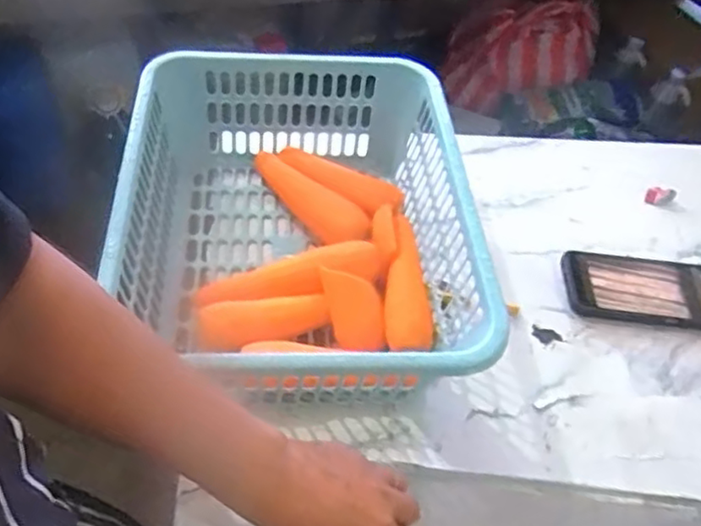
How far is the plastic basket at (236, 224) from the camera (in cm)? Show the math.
Opposite edges: (97, 270), (495, 270)
True span ≈ 38.6 cm
Span in the image = 495 − 97 = 398 px
Focal length ≈ 660 px
Distance = focal length × true span ÷ span in the image = 660 × 38.6 ÷ 398 = 64.0 cm
